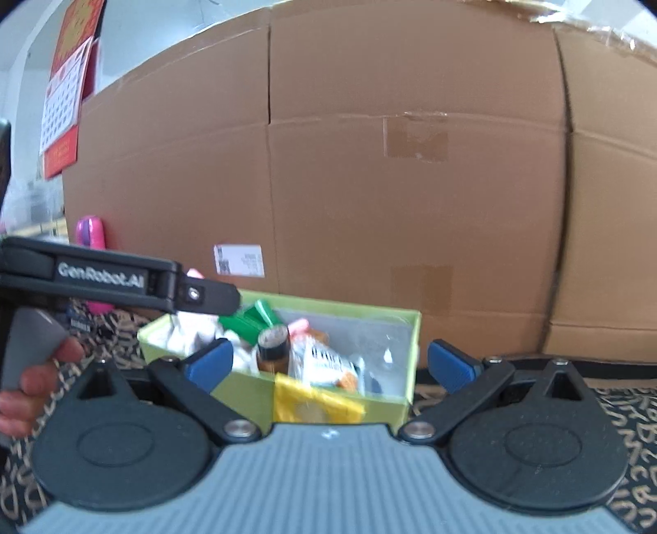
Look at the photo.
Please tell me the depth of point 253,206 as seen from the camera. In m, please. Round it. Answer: 0.37 m
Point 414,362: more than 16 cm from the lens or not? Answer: yes
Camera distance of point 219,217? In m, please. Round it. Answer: 0.39 m
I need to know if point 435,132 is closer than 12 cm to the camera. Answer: no
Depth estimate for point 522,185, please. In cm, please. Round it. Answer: 26 cm
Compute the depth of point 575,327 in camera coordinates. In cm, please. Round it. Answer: 27 cm
